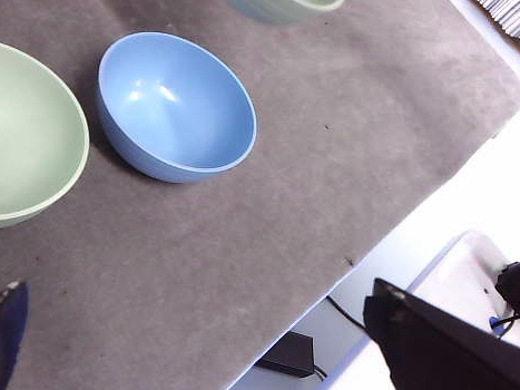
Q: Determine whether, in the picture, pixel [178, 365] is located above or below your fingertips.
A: Pixel [178, 365] appears below the fingertips in the picture.
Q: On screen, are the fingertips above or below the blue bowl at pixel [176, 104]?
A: The fingertips appear below the blue bowl at pixel [176, 104] in the 2D image.
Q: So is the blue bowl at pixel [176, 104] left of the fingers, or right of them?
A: Left.
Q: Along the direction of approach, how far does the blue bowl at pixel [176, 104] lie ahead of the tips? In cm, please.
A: About 34.5 cm, forward only.
